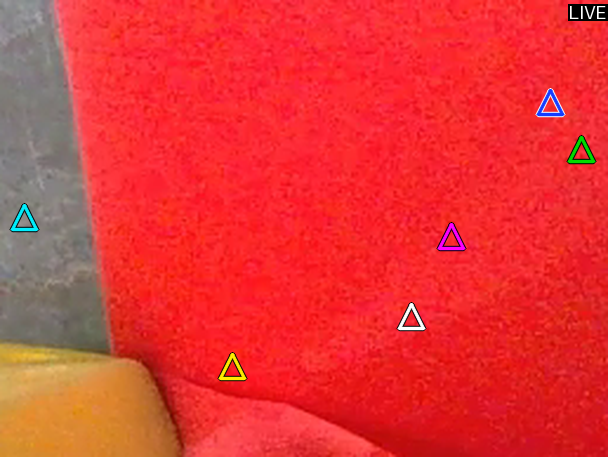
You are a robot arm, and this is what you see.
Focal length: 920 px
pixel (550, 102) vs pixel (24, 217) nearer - pixel (550, 102)
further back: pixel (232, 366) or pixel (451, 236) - pixel (232, 366)
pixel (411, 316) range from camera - 85 mm
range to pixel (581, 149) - 71 mm
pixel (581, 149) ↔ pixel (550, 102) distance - 4 mm
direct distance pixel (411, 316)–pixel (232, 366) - 26 mm
